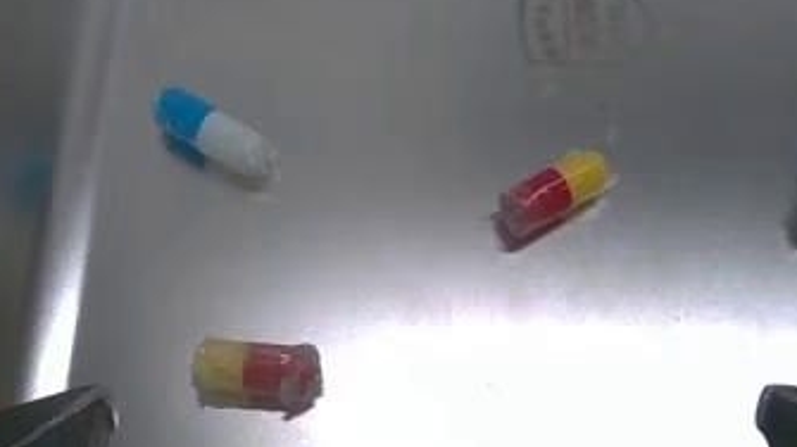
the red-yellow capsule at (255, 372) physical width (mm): 10
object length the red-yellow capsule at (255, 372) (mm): 20
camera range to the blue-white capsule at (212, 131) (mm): 155
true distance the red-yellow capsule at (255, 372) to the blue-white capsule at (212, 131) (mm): 43
